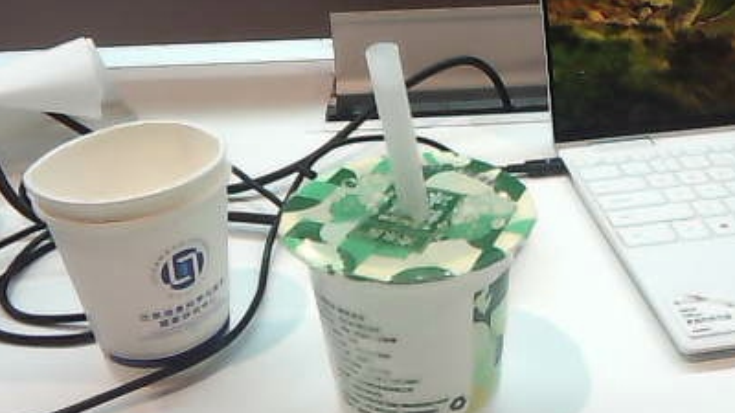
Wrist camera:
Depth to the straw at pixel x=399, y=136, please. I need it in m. It's about 0.279 meters away.
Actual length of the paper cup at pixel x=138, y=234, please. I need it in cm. It comes to about 10.1 centimeters.
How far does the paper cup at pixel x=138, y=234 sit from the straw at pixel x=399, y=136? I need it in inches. That's roughly 4.6 inches.
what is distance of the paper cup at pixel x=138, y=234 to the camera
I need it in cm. It's about 31.9 centimeters away.
